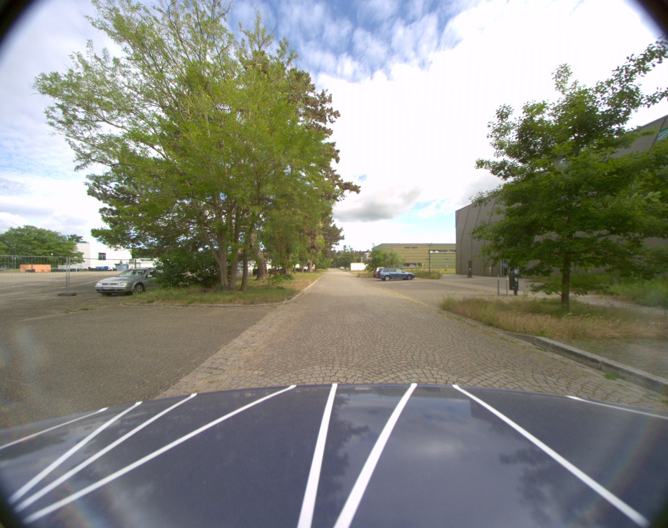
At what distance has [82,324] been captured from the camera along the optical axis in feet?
22.6

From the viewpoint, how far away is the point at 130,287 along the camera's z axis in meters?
11.9

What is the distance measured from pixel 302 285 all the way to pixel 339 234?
2530 cm

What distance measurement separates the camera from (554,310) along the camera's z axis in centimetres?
820

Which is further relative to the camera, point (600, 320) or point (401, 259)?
point (401, 259)

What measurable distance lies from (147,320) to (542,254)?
39.2 feet

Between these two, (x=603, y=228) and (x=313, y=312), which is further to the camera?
(x=313, y=312)

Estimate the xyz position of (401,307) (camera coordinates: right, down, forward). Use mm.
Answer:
(2793, 1724, 9821)

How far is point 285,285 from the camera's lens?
55.8 ft

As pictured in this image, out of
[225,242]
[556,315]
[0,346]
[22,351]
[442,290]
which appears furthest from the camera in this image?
[442,290]

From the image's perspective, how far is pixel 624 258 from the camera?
6.31m

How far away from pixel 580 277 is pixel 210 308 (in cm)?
2228

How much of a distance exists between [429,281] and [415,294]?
426 inches

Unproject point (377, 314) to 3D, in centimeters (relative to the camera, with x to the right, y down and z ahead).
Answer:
(148, 166, 818)

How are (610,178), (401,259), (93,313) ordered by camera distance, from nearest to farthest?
(610,178)
(93,313)
(401,259)

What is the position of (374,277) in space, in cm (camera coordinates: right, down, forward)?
(582, 166, 3516)

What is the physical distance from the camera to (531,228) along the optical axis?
285 inches

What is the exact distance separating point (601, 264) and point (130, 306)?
1577 centimetres

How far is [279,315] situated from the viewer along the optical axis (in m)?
8.65

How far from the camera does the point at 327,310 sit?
9.23 metres

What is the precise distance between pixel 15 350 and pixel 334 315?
7.22 m

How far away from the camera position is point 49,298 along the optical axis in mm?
11852

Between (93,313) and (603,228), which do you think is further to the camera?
(93,313)
